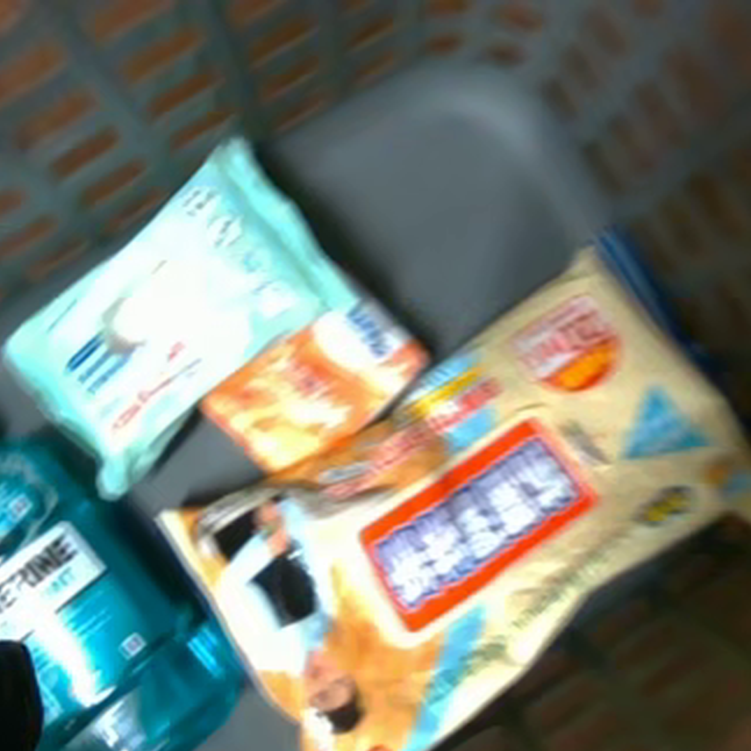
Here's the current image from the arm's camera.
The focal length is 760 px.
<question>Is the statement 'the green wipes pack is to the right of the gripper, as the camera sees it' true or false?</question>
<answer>false</answer>
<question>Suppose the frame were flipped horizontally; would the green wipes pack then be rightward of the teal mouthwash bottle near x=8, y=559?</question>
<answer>no</answer>
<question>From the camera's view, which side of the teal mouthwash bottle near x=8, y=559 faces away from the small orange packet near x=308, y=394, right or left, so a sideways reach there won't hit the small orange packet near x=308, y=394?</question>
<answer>left</answer>
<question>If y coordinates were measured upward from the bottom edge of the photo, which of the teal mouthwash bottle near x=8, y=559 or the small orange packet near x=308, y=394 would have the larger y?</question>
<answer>the small orange packet</answer>
